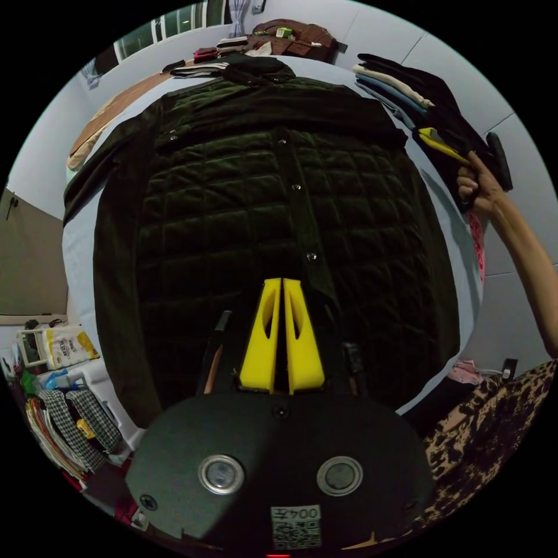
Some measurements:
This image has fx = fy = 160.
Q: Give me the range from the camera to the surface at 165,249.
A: 15.3 centimeters from the camera.
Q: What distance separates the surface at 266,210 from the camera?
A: It's roughly 16.8 centimeters from the lens.
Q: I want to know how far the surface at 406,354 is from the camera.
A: That's 17.8 centimeters.
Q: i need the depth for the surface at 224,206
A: The depth is 16.4 centimeters.
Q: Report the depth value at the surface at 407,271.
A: It's 18.6 centimeters away.
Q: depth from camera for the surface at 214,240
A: 16.0 centimeters.
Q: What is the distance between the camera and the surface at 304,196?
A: Close to 17.3 centimeters.
